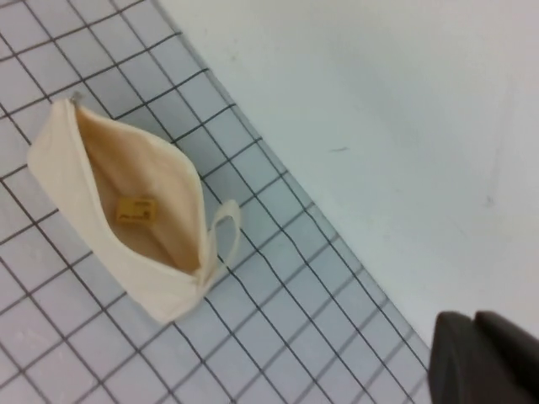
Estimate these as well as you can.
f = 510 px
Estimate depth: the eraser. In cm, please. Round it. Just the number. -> 47
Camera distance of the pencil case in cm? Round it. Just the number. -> 39
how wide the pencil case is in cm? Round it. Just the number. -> 11
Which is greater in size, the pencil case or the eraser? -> pencil case
